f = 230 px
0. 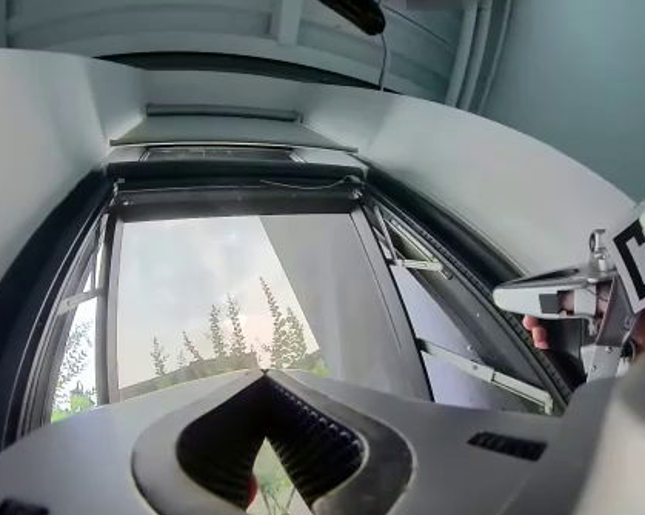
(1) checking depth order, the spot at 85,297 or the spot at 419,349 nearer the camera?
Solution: the spot at 85,297
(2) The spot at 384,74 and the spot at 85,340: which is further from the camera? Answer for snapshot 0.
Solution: The spot at 384,74 is the farther one.
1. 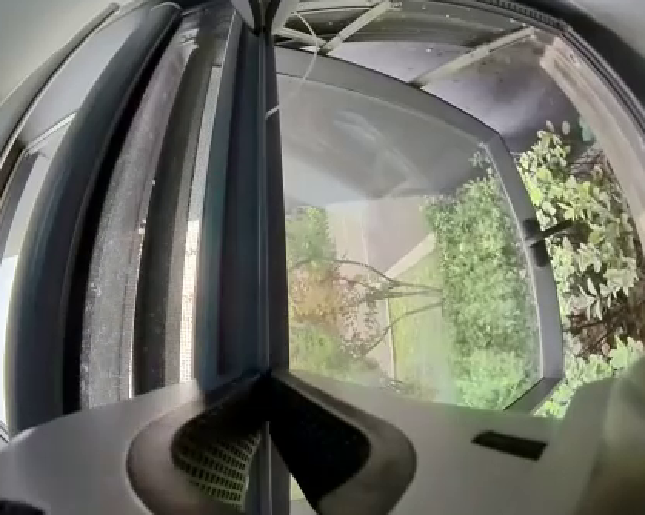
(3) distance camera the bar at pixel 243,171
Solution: About 12.9 cm from the camera.
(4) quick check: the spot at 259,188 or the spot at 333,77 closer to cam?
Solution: The spot at 259,188 is the nearer one.
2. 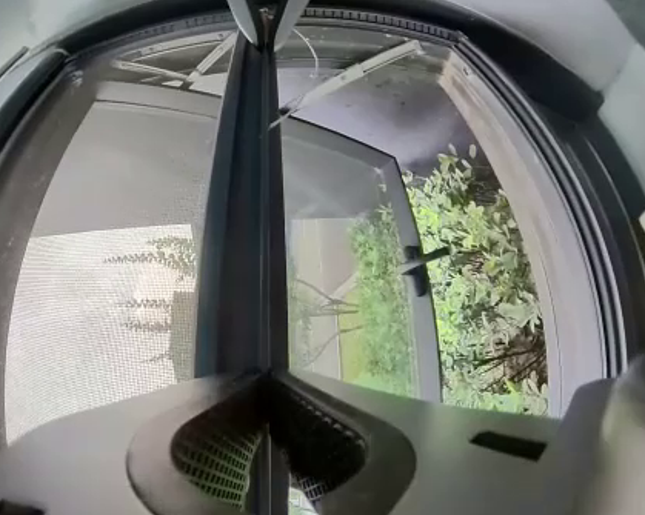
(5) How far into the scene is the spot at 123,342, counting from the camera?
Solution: I'd estimate 22.4 cm.
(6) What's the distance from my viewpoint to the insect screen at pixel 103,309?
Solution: 21.9 cm.
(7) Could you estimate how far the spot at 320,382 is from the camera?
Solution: Around 9.3 cm.
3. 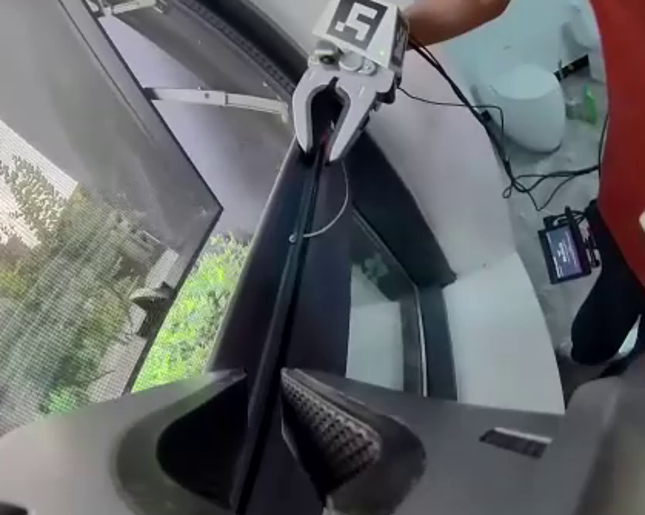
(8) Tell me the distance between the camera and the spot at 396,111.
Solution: Somewhere near 45.9 cm.
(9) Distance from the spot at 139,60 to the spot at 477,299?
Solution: Close to 111.6 cm.
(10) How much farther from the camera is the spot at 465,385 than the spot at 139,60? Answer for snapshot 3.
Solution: That's about 28.7 cm.
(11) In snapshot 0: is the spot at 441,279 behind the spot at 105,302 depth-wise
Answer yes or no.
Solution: yes
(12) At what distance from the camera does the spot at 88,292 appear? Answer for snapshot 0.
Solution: I'd say 27.6 cm.
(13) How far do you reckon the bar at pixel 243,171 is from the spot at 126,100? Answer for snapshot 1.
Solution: Looks like 15.7 cm.
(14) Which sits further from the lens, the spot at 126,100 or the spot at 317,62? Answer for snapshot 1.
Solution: The more distant is the spot at 317,62.
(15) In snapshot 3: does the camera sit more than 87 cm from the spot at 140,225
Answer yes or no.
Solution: no
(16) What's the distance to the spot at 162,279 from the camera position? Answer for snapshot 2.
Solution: The depth is 27.7 cm.
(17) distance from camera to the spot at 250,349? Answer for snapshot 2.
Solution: Estimated at 10.9 cm.
